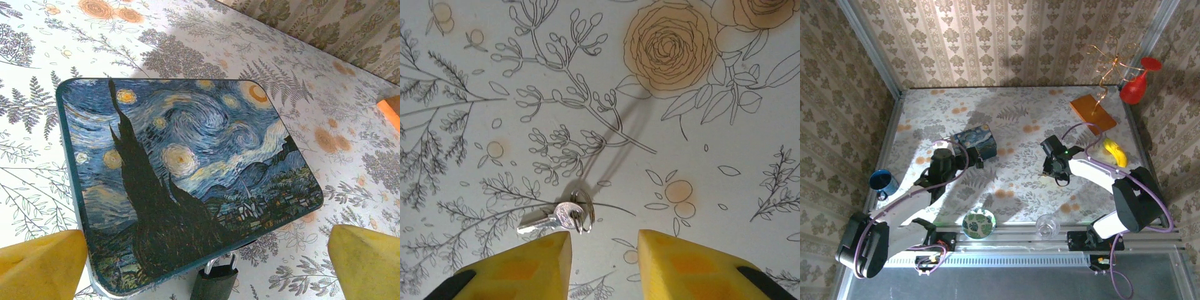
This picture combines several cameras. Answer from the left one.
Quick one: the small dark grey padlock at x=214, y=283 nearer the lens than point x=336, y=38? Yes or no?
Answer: Yes
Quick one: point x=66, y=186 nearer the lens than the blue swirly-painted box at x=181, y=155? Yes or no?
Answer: No
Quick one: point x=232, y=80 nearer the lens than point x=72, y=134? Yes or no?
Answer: No
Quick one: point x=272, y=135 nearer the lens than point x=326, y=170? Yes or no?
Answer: Yes
